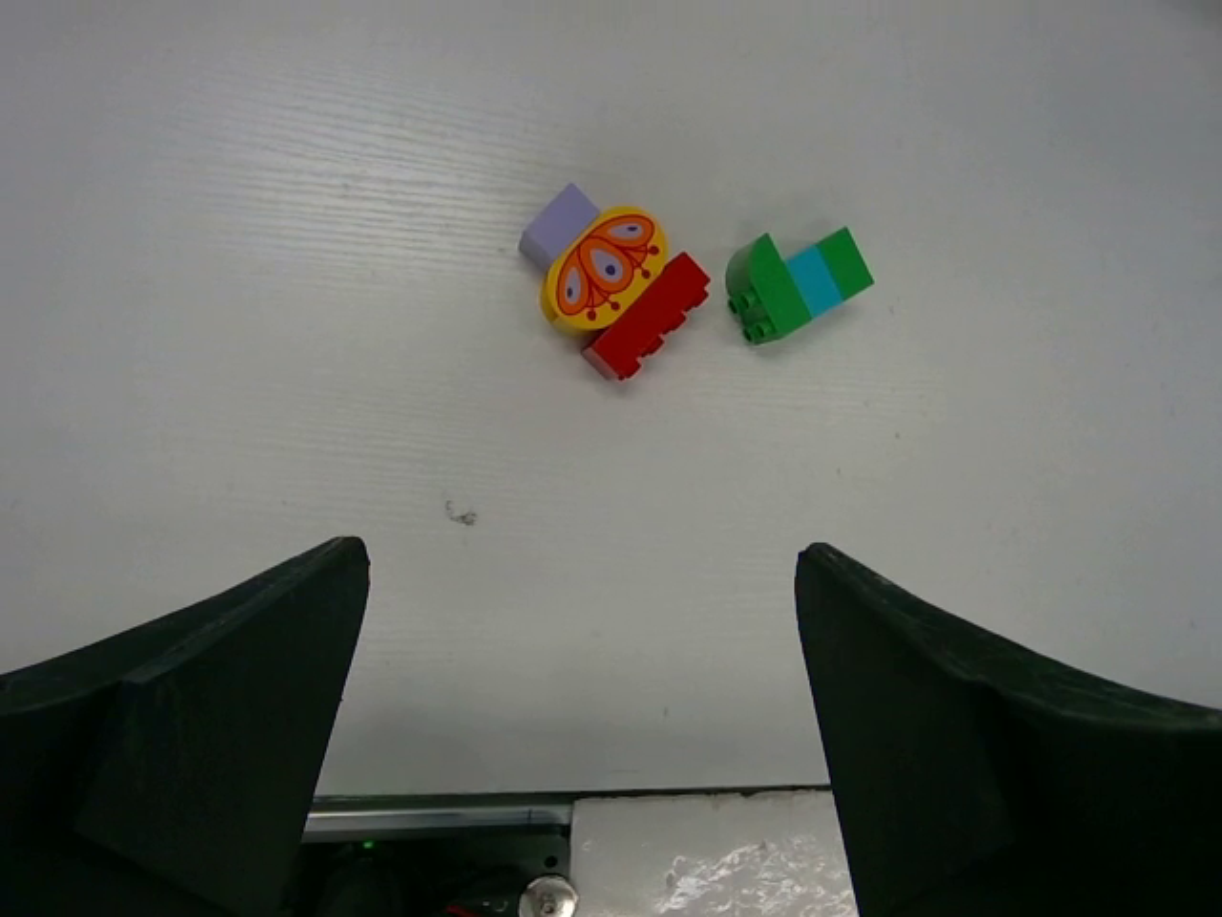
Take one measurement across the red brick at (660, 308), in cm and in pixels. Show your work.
Physical size ≈ 6.7 cm
Edge pixels: (599, 370), (702, 267)
Size in pixels = sqrt((702 - 599)^2 + (370 - 267)^2) = 146 px
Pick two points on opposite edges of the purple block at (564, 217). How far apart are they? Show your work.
Physical size ≈ 3.9 cm
Edge pixels: (527, 258), (585, 195)
Size in pixels = sqrt((585 - 527)^2 + (258 - 195)^2) = 86 px
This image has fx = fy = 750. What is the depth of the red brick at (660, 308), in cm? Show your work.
Distance from the camera = focal length * physical size / size in pixels = 750 * 6.7 / 146 = 34.4 cm
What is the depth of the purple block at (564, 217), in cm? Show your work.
Distance from the camera = focal length * physical size / size in pixels = 750 * 3.9 / 86 = 34.0 cm
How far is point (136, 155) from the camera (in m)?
0.32
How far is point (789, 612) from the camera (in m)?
0.40
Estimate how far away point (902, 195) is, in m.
0.40
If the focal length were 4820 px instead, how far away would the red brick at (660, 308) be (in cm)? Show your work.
Distance from the camera = focal length * physical size / size in pixels = 4820 * 6.7 / 146 = 221.2 cm
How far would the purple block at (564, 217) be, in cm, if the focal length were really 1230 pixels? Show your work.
Distance from the camera = focal length * physical size / size in pixels = 1230 * 3.9 / 86 = 55.8 cm
